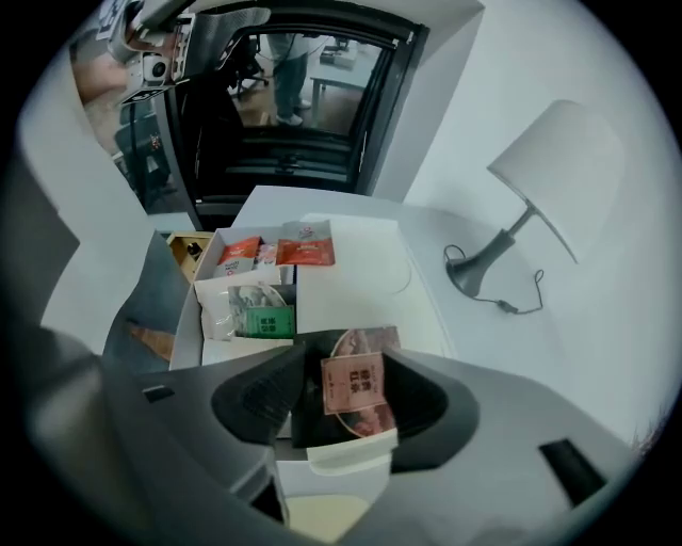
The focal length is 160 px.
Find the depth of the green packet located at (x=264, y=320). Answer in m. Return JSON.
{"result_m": 0.148}

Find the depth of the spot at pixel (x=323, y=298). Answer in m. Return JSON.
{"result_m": 0.143}

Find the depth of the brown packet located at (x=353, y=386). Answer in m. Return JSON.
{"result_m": 0.100}

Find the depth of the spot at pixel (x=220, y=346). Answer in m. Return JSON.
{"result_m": 0.132}

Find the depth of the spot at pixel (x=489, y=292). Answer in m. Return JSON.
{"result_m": 0.290}

